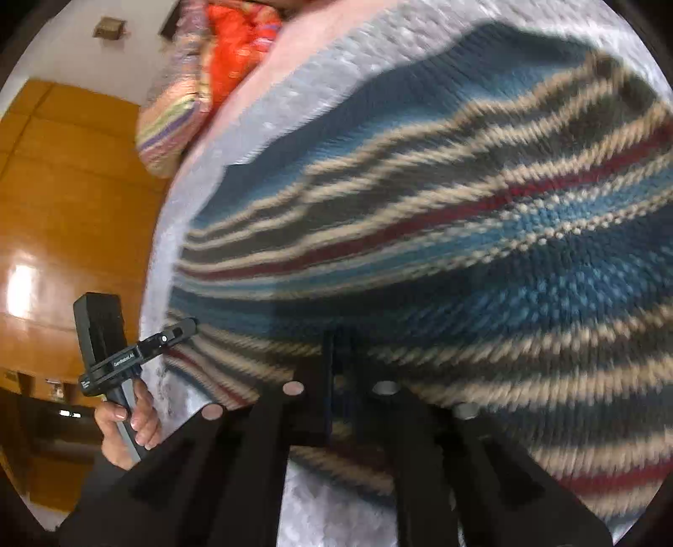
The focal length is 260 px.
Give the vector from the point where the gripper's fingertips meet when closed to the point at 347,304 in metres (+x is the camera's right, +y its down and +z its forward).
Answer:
(0.004, -0.021, 0.007)

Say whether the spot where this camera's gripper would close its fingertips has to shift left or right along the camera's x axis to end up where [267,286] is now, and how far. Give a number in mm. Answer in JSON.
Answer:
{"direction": "left", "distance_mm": 54}

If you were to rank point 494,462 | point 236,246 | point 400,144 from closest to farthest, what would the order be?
1. point 494,462
2. point 400,144
3. point 236,246

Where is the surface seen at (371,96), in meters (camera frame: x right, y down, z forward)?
(0.024, -0.129, 0.154)

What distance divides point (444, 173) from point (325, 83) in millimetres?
191

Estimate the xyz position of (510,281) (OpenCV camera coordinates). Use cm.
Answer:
(6.8, 0.2, 8.6)

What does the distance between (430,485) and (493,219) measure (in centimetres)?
9.9

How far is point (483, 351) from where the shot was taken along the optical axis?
8.8cm

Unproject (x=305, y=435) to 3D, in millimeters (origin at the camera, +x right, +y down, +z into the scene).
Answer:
(-10, 47, 65)

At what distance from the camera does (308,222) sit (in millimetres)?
168

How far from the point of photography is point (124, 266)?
1469 mm

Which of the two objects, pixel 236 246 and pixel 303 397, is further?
pixel 236 246

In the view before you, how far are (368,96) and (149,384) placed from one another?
0.869 m

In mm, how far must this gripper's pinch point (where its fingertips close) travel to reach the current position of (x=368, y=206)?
76

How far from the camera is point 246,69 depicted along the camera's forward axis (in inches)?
18.54

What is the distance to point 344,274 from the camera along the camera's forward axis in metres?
0.141

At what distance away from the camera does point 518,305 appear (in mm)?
82

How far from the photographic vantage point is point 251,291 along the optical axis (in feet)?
0.667

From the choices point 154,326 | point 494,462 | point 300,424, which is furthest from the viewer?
point 154,326

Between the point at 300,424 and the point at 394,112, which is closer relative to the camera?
the point at 300,424

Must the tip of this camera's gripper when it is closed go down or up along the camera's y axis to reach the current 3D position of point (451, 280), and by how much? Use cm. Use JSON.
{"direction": "up", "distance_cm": 3.5}

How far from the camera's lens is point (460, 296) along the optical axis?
0.099m

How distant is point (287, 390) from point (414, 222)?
0.091 meters

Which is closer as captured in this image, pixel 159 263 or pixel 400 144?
pixel 400 144

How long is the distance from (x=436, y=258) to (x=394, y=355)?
0.048 meters

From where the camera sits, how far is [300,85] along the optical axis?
25.2cm

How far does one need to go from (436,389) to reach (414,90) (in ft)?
0.556
